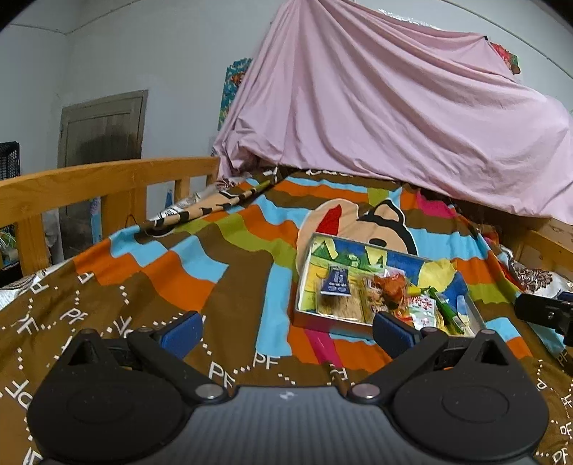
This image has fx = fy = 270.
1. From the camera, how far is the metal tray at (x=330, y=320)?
Approx. 363 mm.
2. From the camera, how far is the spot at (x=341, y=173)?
Approx. 822 mm.
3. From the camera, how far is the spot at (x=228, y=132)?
Approx. 889 mm.
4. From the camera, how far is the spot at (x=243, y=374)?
Approx. 243 mm.
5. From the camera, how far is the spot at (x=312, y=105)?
Approx. 907 mm.
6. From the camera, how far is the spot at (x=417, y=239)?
Approx. 630 mm.
